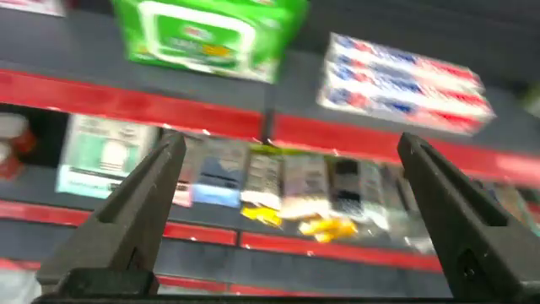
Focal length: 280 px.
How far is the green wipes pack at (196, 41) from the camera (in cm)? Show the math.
Physical span ≈ 18.5 cm
Edges: (126, 41), (288, 41)
Span in the image = 288 − 126 = 162 px
Distance = focal length × physical span ÷ span in the image = 280 × 18.5 ÷ 162 = 32.0 cm
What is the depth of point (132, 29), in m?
0.30
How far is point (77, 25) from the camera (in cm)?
36.6
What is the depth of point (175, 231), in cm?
65.9
